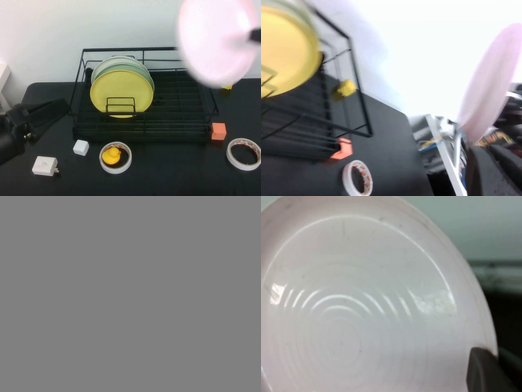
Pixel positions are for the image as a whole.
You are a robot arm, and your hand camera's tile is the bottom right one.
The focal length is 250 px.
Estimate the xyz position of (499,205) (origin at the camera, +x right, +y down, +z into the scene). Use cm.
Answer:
(17.1, -14.9, 39.4)

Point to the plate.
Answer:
(363, 306)

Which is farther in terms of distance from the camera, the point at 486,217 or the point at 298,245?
the point at 486,217

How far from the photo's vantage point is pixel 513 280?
1.731 ft

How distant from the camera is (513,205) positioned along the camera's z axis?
0.380 metres

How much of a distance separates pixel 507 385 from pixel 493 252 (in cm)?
45.3

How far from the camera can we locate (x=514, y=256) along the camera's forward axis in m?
0.469

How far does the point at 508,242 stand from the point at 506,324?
17.6cm

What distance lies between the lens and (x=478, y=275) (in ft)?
1.891

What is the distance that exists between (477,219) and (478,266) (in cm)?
13.6

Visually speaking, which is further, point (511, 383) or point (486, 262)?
point (486, 262)

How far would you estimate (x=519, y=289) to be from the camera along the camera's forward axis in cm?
54.7

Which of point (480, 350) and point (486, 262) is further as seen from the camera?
point (486, 262)

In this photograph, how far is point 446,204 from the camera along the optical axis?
0.450 meters

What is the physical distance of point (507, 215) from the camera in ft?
1.319

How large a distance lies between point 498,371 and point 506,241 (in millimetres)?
417

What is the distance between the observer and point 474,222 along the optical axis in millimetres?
452

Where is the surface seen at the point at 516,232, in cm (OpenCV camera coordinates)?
(21.2, -11.2, 42.2)
